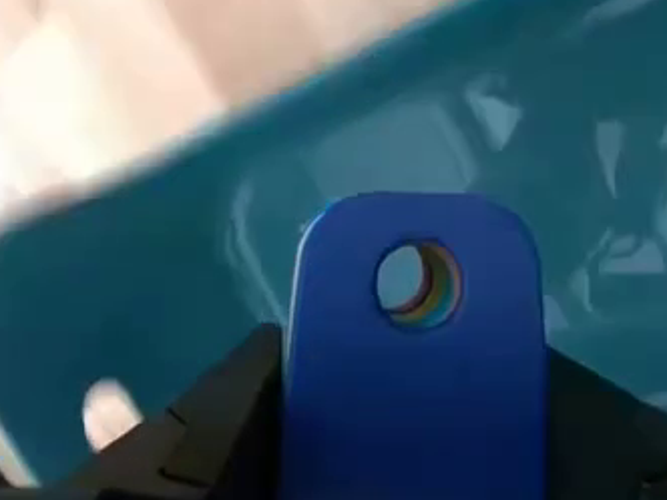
[INFO] the dark blue handle at [416, 360] distance from lens: 8.3 centimeters.
[INFO] depth reading for the stacked flat handles at [416, 462]: 8.0 centimeters.
[INFO] farther from viewpoint the spot at pixel [115, 117] vs the spot at pixel [29, 430]: The spot at pixel [115, 117].
[INFO] distance from camera to the spot at pixel [203, 468]: 6.1 centimeters.
[INFO] front-most of the spot at pixel [477, 472], the spot at pixel [256, 169]: The spot at pixel [477, 472].
[INFO] the dark blue handle at [416, 360] ↔ the stacked flat handles at [416, 462] distance: 1.2 centimeters.
